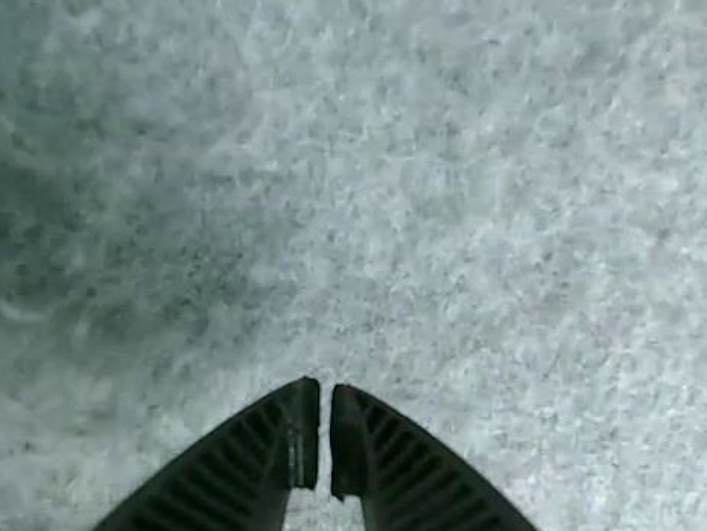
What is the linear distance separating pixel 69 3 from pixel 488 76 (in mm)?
92

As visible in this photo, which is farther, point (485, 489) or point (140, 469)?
point (140, 469)

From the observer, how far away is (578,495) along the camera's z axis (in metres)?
0.161

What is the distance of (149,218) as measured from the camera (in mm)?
154

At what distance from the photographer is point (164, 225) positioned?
15.4cm

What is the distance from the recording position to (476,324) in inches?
6.21

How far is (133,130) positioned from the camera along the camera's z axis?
0.152 meters

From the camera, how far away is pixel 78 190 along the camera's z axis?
15.3cm

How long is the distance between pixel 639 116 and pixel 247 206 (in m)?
0.090

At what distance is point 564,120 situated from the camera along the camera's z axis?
0.500ft

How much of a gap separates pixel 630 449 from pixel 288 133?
10.8cm

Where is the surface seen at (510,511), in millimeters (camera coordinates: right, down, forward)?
(21, 34, 93)

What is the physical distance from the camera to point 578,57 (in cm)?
15.1

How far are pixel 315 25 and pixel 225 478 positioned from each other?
9.8cm

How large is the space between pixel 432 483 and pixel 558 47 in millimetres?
100

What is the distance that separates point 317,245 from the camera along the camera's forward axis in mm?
155

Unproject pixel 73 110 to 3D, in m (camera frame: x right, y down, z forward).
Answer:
(-0.061, -0.034, 0.152)

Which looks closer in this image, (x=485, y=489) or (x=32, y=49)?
(x=485, y=489)

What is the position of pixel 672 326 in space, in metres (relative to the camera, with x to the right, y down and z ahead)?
(0.074, 0.014, 0.158)

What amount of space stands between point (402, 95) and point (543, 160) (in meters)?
0.035
